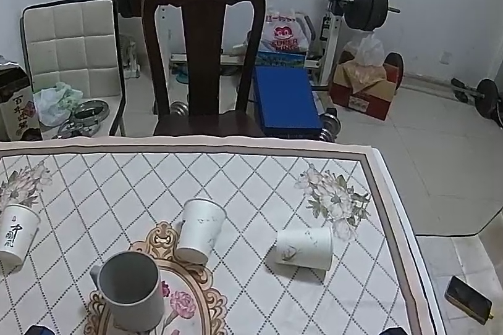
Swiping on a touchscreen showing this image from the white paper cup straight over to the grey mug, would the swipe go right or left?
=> Left.
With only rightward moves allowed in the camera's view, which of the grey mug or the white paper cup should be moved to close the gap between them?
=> The grey mug.
